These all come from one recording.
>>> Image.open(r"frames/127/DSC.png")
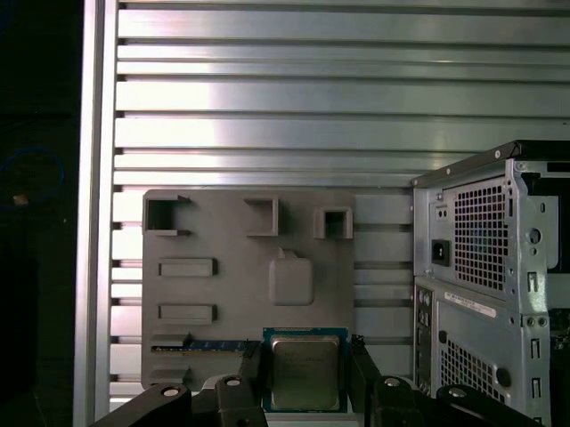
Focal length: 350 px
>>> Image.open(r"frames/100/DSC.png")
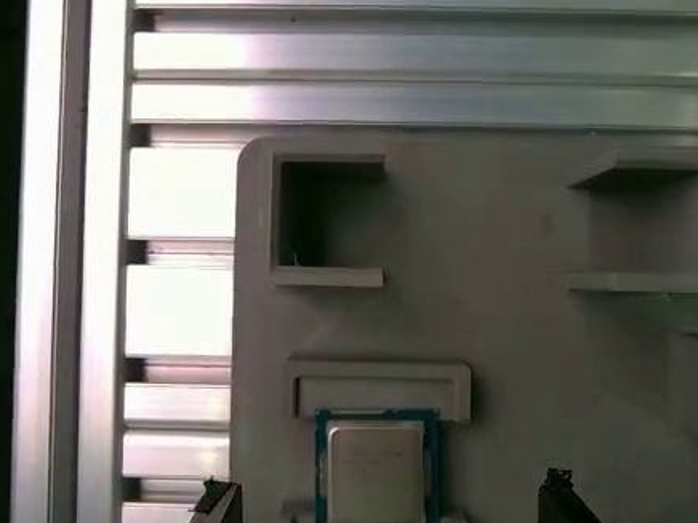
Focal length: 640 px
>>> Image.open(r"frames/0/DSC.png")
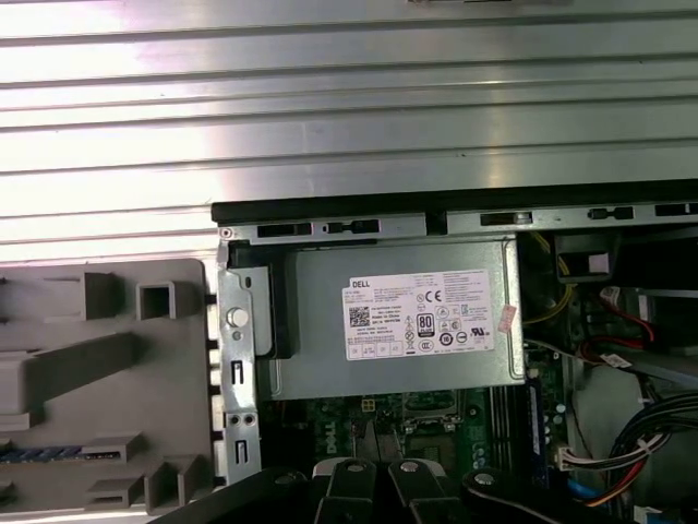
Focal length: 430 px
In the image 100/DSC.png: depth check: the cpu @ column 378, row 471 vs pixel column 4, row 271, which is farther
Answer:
Pixel column 4, row 271, I'd say.
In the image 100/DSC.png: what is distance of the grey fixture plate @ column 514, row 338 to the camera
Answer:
The camera is 20.5 centimetres from the grey fixture plate @ column 514, row 338.
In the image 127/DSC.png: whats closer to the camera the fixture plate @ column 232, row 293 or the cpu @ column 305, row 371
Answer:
The cpu sits closer.
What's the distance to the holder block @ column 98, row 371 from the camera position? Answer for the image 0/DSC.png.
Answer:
Somewhere near 32.0 centimetres.
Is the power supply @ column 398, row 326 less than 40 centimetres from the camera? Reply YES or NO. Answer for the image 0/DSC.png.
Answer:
YES
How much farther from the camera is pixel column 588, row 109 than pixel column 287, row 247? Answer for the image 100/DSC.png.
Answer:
It's 3.1 centimetres deeper.
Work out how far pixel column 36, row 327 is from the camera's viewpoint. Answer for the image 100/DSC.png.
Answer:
Roughly 21.5 centimetres from the viewpoint.
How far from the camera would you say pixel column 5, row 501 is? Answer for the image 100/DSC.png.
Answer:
107.6 centimetres, roughly.
